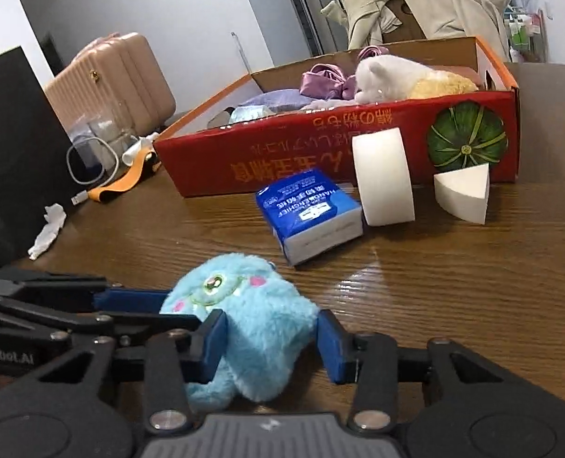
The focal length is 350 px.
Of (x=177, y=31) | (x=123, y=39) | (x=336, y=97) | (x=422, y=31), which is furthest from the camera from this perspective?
(x=177, y=31)

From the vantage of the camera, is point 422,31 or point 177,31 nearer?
point 422,31

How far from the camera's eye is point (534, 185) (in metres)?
0.204

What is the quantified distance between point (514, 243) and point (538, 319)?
0.183 ft

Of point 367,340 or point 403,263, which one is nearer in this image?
point 367,340

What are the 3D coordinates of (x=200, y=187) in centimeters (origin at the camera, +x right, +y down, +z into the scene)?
(-8.3, -4.3, 34.6)

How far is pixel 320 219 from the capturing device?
21.1cm

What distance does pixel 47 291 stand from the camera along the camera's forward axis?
6.80 inches

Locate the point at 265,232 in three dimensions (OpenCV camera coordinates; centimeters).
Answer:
(-1.3, 0.2, 26.8)

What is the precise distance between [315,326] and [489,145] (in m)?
0.169

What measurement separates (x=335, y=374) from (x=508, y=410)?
0.187 feet

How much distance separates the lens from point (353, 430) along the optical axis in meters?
0.053

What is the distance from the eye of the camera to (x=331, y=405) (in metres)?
0.141

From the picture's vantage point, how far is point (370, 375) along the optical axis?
0.076 meters

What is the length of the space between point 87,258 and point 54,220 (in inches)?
7.62

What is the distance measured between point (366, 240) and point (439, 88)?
0.141 metres

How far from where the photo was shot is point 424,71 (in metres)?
0.263

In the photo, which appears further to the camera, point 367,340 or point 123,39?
point 123,39

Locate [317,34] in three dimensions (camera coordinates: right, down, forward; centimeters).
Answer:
(41.5, -223.4, 352.5)

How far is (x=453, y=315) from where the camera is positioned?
0.155m

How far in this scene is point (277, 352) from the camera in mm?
143

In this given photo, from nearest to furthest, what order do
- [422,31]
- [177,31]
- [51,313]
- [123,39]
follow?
1. [51,313]
2. [123,39]
3. [422,31]
4. [177,31]

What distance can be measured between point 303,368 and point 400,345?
0.161ft
